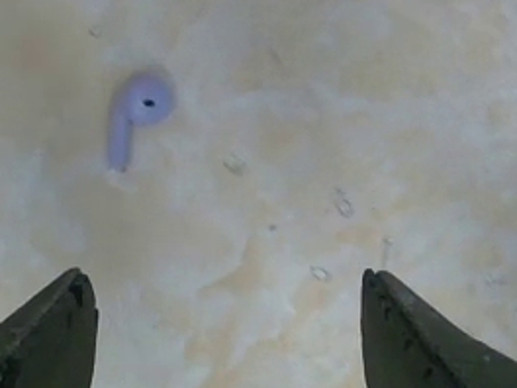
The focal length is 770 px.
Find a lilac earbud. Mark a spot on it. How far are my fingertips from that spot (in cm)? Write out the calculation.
Where the fingertips would meet: at (230, 291), depth ≈ 14.9 cm
Lilac earbud: at (143, 102), depth ≈ 24.1 cm
Forward = object depth - fingertip depth = 24.1 - 14.9 = 9.2 cm
Right of the fingertips ≈ -2.6 cm
Down from the fingertips ≈ -4.7 cm
Straight-line distance = sqrt(forward^2 + right^2 + down^2) = sqrt(9.2^2 + (-2.6)^2 + (-4.7)^2) = 10.7 cm
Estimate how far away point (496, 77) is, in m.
0.249
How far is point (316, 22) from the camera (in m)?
0.245
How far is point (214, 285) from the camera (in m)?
0.261
